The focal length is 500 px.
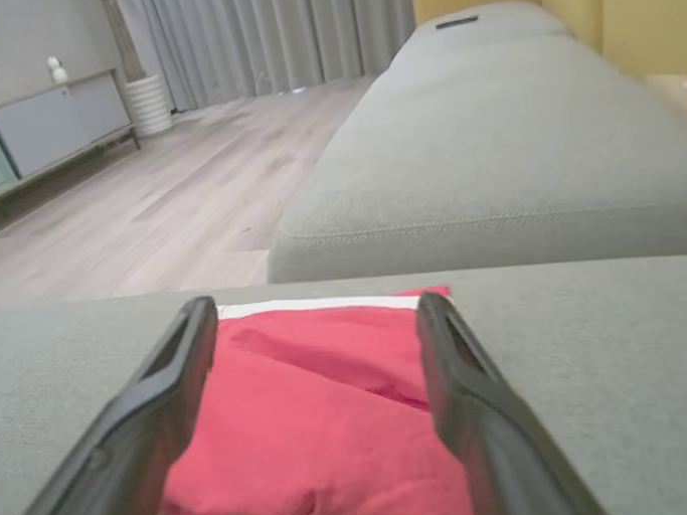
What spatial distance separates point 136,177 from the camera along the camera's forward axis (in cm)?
247.5

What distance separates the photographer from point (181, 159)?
258.2cm

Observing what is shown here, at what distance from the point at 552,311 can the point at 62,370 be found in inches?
13.97

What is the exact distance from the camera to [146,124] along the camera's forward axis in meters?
3.310

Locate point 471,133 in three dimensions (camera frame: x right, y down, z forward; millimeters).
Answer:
(178, -174, 714)

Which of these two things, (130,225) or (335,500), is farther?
(130,225)

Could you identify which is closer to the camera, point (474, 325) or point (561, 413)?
point (561, 413)

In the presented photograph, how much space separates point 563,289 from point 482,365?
0.281 metres

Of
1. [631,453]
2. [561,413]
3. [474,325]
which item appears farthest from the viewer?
[474,325]

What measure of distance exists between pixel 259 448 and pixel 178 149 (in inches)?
113.96

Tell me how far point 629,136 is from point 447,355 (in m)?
0.643

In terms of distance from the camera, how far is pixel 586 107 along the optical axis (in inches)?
28.97

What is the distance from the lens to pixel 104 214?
2.018 meters

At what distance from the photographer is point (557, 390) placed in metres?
0.255

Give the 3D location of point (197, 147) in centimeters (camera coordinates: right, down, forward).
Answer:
(-82.7, -62.4, 277.4)

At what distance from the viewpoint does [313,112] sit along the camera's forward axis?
2.941 meters

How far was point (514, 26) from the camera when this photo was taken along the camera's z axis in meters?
1.612

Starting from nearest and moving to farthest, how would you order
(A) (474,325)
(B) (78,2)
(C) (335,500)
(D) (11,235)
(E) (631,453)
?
(C) (335,500), (E) (631,453), (A) (474,325), (D) (11,235), (B) (78,2)

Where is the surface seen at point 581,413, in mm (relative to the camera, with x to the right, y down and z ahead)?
(113, 75, 240)

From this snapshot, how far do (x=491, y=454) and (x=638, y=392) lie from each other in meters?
0.216

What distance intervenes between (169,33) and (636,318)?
166.09 inches

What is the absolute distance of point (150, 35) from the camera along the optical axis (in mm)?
3782

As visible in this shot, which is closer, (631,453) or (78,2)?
(631,453)
